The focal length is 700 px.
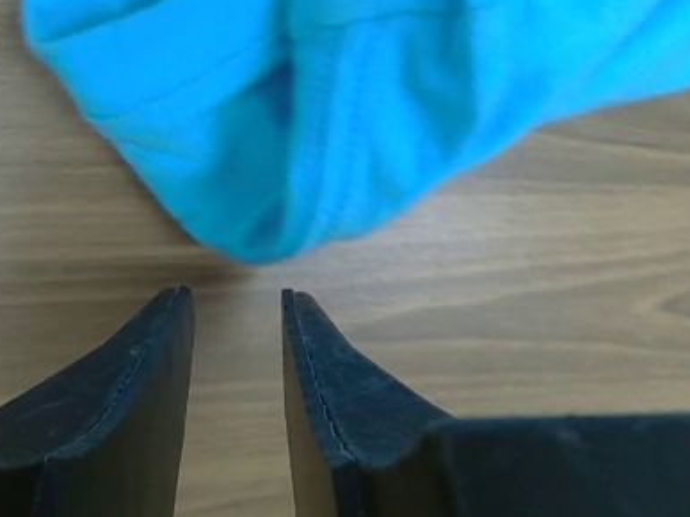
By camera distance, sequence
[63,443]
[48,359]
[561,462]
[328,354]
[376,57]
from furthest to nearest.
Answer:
[48,359], [376,57], [328,354], [63,443], [561,462]

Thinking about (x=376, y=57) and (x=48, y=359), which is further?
(x=48, y=359)

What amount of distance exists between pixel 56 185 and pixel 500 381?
13.2 centimetres

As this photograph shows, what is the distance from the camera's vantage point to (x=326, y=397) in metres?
0.089

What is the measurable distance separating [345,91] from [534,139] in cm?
6.9

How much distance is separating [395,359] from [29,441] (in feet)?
0.420

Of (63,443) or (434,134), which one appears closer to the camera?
(63,443)

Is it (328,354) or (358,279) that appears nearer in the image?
(328,354)

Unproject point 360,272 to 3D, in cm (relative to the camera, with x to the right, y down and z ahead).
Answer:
(0.3, 0.3, 17.6)

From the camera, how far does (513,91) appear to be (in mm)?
141

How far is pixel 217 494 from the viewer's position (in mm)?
183

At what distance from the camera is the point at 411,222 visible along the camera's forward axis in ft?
0.579

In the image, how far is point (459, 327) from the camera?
0.193 metres

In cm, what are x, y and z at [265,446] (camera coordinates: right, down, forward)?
(-2.1, 4.9, 18.3)

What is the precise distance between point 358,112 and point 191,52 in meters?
0.035

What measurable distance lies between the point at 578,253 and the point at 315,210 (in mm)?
94

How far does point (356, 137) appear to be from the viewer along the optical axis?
0.432 ft

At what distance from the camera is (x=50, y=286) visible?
0.149 m

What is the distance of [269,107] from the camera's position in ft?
0.467

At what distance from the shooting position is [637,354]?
21.9 centimetres

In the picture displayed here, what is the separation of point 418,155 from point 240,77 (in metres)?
0.038

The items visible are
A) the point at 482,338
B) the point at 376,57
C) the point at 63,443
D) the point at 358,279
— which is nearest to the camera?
the point at 63,443

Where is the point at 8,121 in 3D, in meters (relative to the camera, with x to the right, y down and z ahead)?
(-0.069, -0.028, 0.135)
